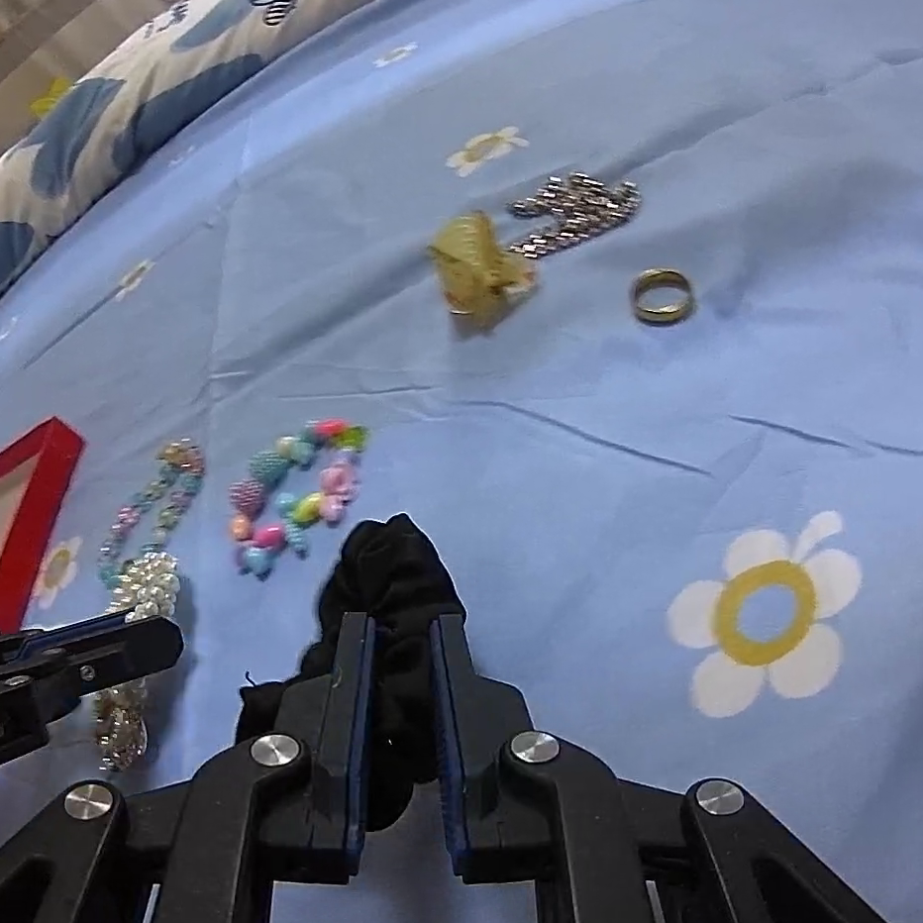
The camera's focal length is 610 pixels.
> What gripper opening do I need for the yellow charm at 483,278? I need it in cm.
4.0 centimeters
> From this vantage point, how far off is the black scrunchie at 390,573? I need it in cm.
13.9 centimeters
> What distance is the yellow charm at 483,278 from the camera at? I need it in cm.
21.9 centimeters
